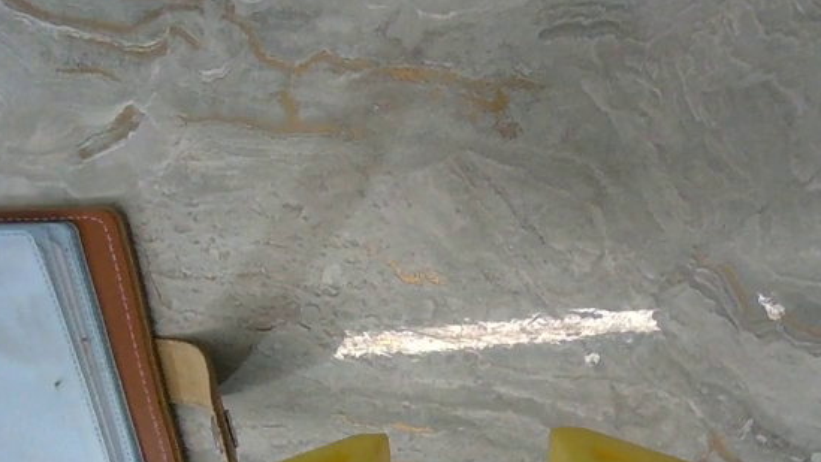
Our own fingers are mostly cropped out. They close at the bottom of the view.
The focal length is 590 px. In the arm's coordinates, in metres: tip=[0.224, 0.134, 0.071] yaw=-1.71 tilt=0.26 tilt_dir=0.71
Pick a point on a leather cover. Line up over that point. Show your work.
Leather cover: at (105, 235)
Going straight down, the gripper lands at: (514, 311)
Error right in the image ≈ -0.112 m
Error up in the image ≈ 0.020 m
Image right, in the arm's axes = (cos(yaw), sin(yaw)) = (cos(-1.71), sin(-1.71)) = (-0.139, -0.990)
Image up, in the arm's axes = (-sin(yaw), cos(yaw)) = (0.990, -0.139)
Move = error right × image right + error up × image up = -0.112 × (-0.139, -0.990) + 0.020 × (0.990, -0.139) = (0.035, 0.108) m
Target = tip + move = (0.224, 0.134) + (0.035, 0.108) = (0.259, 0.242) m
Length of the move = √(0.035² + 0.108²) = 0.114 m
Already lined up (within 0.02 m)? 0.114 ≥ 0.02, so no
